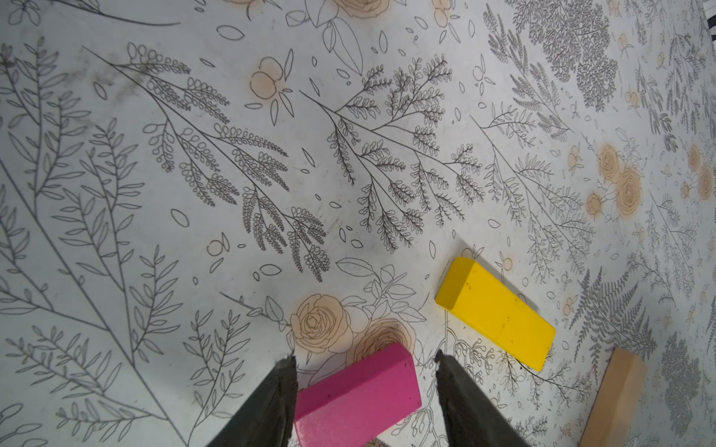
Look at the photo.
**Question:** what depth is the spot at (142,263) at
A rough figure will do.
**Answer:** Roughly 0.09 m.

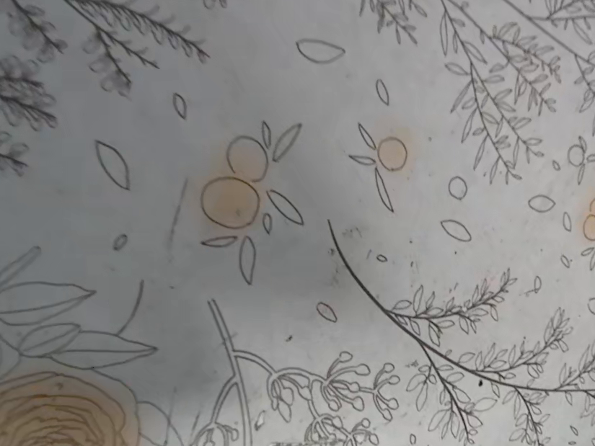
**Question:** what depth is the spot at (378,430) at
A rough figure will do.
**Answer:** Roughly 0.13 m.

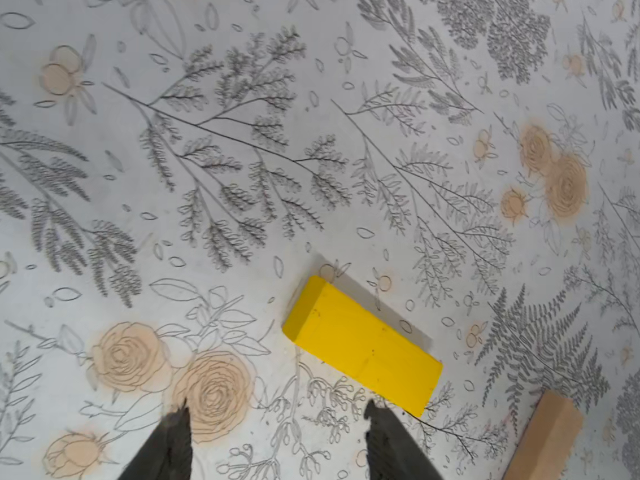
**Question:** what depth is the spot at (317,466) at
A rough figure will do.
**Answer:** Roughly 0.20 m.

